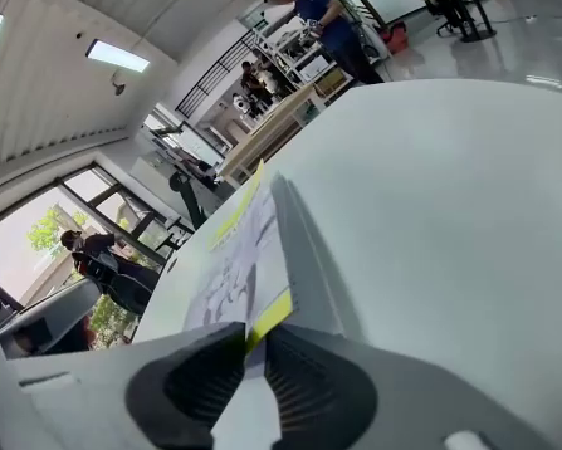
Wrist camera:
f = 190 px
The surface at (405, 88) appears at a camera distance of 0.8 feet.
As the crow flies, the surface at (288, 197) to the surface at (154, 78) is 14.5 feet.
In this photo, of the surface at (154, 78) and the surface at (111, 308), the more distant one is the surface at (154, 78).
The z-distance from the camera to the surface at (287, 62) is 9.2 feet.
The camera sees the surface at (141, 91) at a depth of 8.6 feet.
In camera coordinates, the surface at (288, 197) has a depth of 0.9 feet.
In this image, the depth of the surface at (374, 328) is roughly 0.3 feet.
